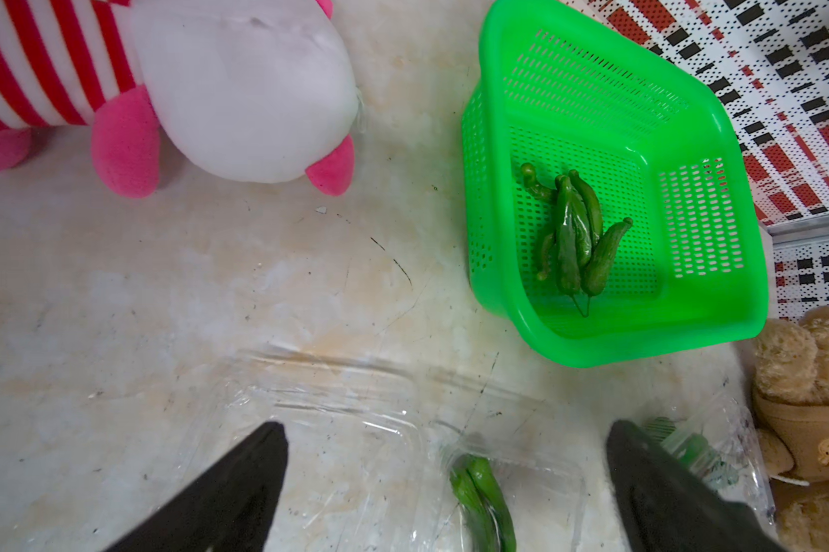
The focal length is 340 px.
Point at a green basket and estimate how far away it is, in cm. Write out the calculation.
Location: (634, 351)
Edge pixels: (568, 7), (634, 360)
Apparent span = sqrt((634 - 568)^2 + (360 - 7)^2) = 359 px
True span: about 26.9 cm
Distance from the camera = focal length * true span / apparent span = 340 * 26.9 / 359 = 25.5 cm
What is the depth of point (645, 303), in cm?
41.6
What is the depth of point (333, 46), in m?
0.20
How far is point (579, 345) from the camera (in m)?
0.22
